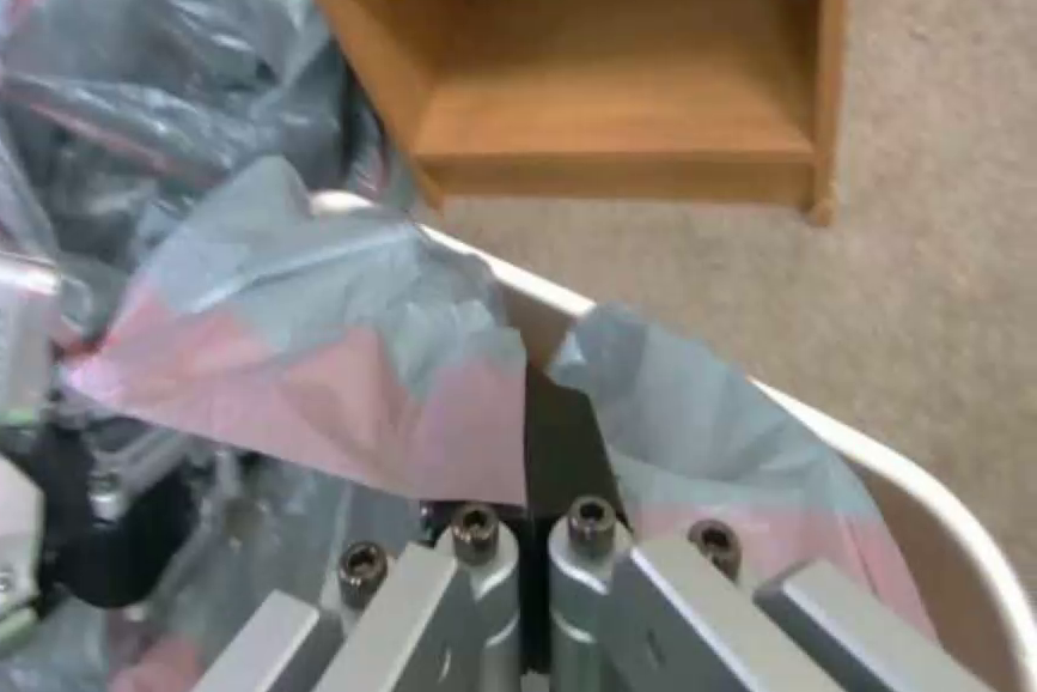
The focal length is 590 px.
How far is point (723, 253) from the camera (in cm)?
51.2
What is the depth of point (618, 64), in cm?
55.4
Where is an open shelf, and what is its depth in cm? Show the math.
Position in the image: (621, 116)
Opposite edges: (349, 57), (845, 57)
Size in the image = 845 - 349 = 496 px
True size ~ 40.7 cm
Distance = focal length * true size / size in the image = 590 * 40.7 / 496 = 48.4 cm
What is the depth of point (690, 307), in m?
0.507
